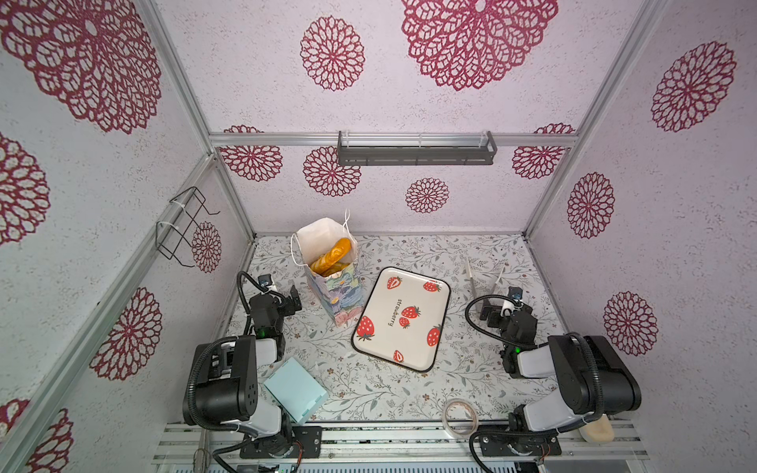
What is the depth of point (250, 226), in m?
1.232
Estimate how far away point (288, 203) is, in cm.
116.0
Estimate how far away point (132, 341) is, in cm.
68.1
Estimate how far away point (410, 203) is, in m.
1.184
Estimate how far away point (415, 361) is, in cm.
90.0
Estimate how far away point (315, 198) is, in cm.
114.7
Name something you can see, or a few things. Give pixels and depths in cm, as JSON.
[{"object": "black wire basket", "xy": [176, 245], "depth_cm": 76.1}]
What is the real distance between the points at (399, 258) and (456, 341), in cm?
38.4
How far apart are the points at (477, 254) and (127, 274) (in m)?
1.092
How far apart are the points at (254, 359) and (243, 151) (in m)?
0.764
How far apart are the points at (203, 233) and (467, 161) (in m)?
0.870
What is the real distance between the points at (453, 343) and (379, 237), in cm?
53.1
